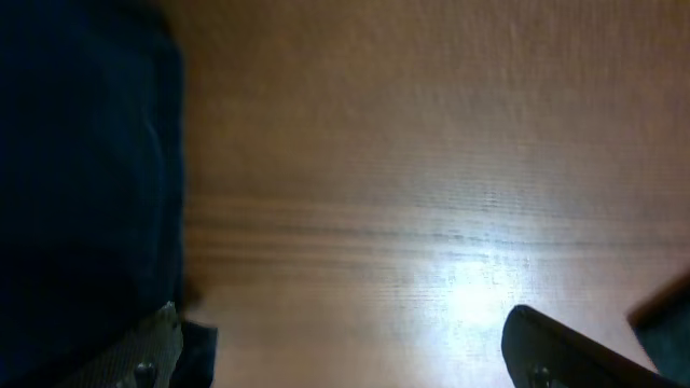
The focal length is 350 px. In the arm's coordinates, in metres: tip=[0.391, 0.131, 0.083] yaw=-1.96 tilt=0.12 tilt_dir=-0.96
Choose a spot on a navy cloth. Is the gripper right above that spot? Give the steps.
Navy cloth: pixel (92, 184)
Spot straight below the gripper: (331, 203)
Offset right in the image ≈ -0.113 m
Offset up in the image ≈ 0.014 m
Image right, in the arm's axes = (cos(yaw), sin(yaw)) = (cos(-1.96), sin(-1.96)) = (-0.379, -0.925)
Image up, in the arm's axes = (-sin(yaw), cos(yaw)) = (0.925, -0.379)
Move = offset right × image right + offset up × image up = -0.113 × (-0.379, -0.925) + 0.014 × (0.925, -0.379) = (0.056, 0.099) m
New position = tip + move = (0.391, 0.131) + (0.056, 0.099) = (0.447, 0.230) m
Distance to move = √(0.056² + 0.099²) = 0.114 m
Lined up (within 0.02 m)? 0.114 ≥ 0.02, so no
